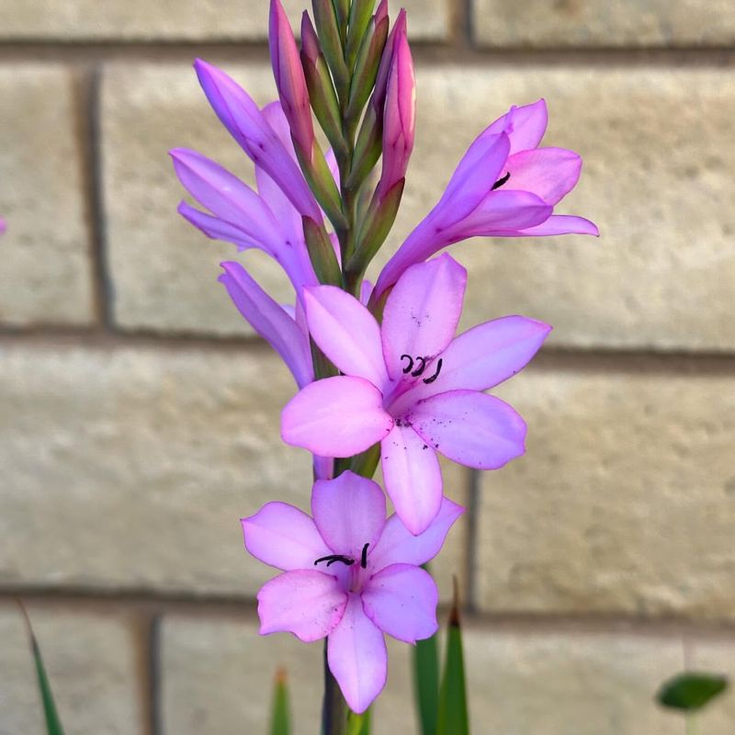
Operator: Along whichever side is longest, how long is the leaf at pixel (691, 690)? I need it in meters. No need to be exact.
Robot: 0.02m
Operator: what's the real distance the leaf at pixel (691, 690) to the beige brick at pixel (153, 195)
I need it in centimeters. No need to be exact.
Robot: 23cm
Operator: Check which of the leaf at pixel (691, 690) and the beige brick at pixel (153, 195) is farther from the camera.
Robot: The beige brick
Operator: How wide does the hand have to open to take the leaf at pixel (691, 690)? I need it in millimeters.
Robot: 11mm
